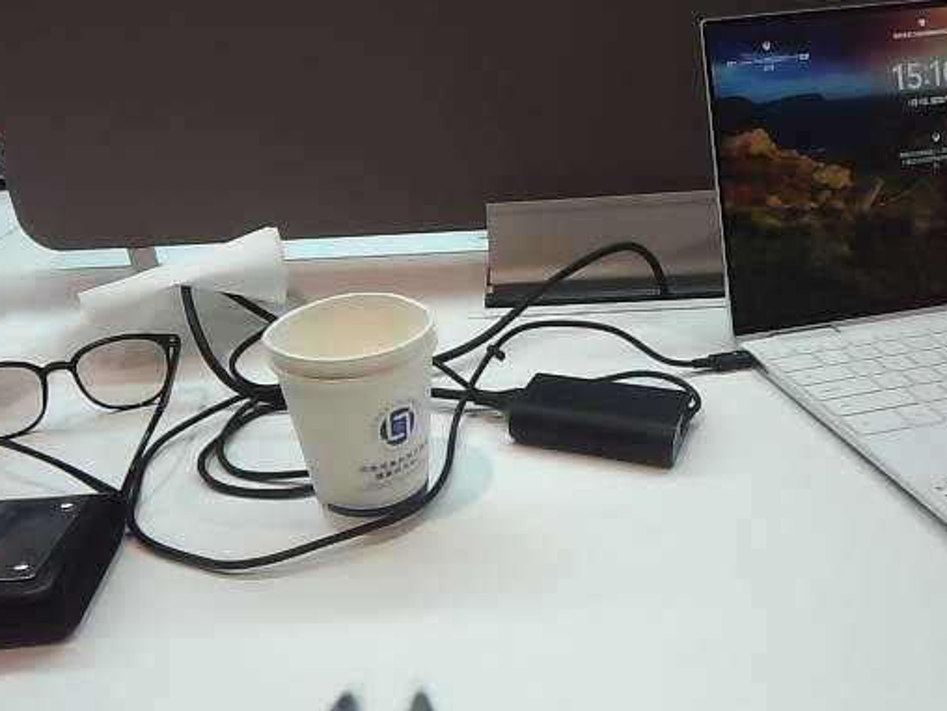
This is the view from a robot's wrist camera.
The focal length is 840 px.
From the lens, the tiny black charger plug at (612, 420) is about 0.43 metres away.
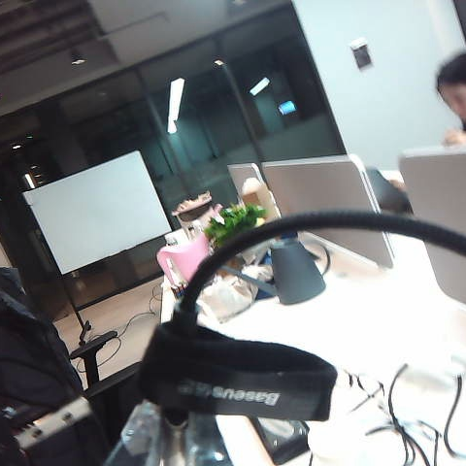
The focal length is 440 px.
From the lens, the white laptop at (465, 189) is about 0.75 metres away.
